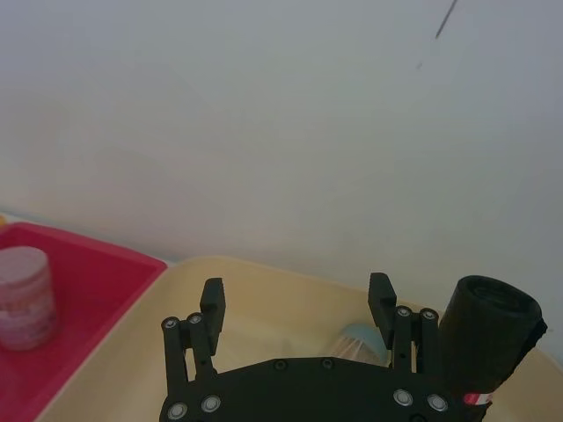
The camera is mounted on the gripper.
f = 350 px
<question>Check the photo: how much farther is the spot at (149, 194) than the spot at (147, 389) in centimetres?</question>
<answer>12.5</answer>
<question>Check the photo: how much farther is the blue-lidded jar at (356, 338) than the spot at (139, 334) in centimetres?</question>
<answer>4.4</answer>
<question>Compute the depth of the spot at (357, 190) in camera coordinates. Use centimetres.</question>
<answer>35.4</answer>
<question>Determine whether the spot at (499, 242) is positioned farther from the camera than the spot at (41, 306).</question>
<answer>Yes</answer>
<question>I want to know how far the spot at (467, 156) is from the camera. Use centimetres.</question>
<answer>31.9</answer>
